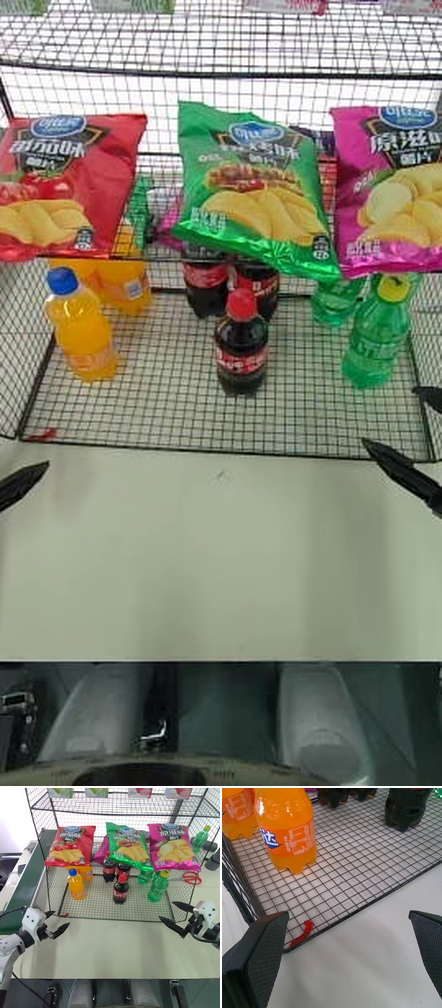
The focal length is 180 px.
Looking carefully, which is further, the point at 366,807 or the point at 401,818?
the point at 366,807

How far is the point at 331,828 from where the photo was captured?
11.78 inches

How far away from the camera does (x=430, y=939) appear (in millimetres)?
83

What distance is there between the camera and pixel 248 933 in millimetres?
74

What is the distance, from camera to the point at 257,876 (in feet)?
0.788

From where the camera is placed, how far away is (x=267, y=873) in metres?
0.244

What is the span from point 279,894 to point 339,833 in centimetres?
14.2

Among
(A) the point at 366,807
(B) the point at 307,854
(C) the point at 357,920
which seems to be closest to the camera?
(C) the point at 357,920

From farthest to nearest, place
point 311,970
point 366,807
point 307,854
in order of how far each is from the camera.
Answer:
point 366,807 > point 307,854 > point 311,970

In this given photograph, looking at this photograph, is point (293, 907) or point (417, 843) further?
point (417, 843)

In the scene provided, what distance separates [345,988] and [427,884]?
0.157 m

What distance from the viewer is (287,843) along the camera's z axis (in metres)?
0.198

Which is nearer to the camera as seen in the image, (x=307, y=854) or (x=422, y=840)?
(x=307, y=854)

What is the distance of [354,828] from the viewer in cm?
29.7

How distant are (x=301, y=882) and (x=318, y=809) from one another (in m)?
0.179

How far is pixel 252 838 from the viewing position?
0.288m

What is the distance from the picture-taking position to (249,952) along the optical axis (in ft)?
0.208

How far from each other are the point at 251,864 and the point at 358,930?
0.176 meters

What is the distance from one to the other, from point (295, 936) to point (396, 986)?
0.103m

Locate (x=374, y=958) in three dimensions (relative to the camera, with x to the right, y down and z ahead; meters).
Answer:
(0.039, 0.056, 0.166)

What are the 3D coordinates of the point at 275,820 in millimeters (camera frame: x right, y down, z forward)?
(-56, -77, 181)

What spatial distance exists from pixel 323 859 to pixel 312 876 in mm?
35

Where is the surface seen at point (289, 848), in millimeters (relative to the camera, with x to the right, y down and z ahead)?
(-48, -55, 203)
